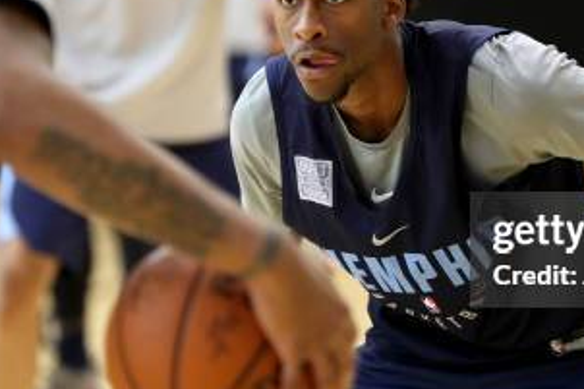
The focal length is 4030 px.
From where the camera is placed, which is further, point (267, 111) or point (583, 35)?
point (583, 35)

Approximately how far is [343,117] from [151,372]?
5.06 feet

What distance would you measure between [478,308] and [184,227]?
2.44 meters

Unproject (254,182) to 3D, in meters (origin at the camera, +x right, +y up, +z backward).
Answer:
(-0.07, 0.02, -7.19)

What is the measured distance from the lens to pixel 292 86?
22.9 ft

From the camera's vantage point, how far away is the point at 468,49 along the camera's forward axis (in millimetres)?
6797

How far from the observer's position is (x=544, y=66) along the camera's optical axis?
6.64 metres

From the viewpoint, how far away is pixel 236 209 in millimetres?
4562

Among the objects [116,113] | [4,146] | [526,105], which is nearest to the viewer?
[4,146]

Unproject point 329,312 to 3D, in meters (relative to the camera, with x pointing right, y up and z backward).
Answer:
(0.04, -0.14, -4.64)

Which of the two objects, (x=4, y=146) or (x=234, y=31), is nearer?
(x=4, y=146)

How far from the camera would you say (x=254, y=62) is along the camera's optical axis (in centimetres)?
1912

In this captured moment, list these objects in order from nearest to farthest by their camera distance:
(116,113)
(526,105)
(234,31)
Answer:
(526,105) → (116,113) → (234,31)

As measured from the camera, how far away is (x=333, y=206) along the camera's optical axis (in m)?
6.88

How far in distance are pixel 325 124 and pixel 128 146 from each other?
8.19 ft

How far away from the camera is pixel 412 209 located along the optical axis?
266 inches

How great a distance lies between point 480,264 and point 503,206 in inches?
4.5

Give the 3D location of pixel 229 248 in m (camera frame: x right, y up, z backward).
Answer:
(-0.07, -0.06, -4.53)

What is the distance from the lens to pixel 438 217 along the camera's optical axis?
6745 mm

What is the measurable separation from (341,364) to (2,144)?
592 millimetres

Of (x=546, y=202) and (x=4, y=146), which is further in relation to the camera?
(x=546, y=202)

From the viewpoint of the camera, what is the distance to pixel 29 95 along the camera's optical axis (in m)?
4.33

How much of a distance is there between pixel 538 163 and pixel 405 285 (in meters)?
0.31
